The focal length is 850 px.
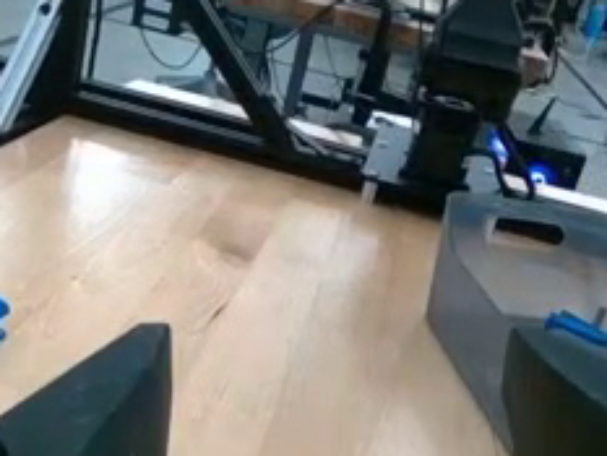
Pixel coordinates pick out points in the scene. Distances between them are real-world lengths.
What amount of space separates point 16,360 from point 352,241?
0.307 metres

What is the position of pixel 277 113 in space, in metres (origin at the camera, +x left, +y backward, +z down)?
(0.025, -0.776, -0.105)

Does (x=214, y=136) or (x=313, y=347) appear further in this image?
(x=214, y=136)

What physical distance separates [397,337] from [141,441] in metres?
0.445

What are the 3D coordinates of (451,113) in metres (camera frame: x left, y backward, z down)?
(-0.128, -0.738, -0.100)

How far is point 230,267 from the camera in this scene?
22.11 inches

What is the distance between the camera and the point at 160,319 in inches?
18.88

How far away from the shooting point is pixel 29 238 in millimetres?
536

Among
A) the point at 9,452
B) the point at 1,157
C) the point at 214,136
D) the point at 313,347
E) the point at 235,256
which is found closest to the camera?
the point at 9,452

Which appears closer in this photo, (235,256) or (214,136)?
(235,256)

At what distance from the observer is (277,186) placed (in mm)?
729

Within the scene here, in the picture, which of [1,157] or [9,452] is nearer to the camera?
[9,452]

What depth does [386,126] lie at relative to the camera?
818 millimetres

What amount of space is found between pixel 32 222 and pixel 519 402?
0.501m

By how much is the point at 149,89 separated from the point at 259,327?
423 mm

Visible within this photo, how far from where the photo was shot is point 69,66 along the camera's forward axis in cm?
77.9

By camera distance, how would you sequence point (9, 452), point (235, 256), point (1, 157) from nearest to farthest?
1. point (9, 452)
2. point (235, 256)
3. point (1, 157)

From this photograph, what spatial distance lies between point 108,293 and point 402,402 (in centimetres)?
18.0

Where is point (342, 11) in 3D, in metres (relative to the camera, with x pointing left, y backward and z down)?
(-0.080, -1.774, -0.454)

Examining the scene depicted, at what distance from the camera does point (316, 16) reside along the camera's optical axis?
1.771 metres

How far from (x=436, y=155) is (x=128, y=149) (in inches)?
10.62

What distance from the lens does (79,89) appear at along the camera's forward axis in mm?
797

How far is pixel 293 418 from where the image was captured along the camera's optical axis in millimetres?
421
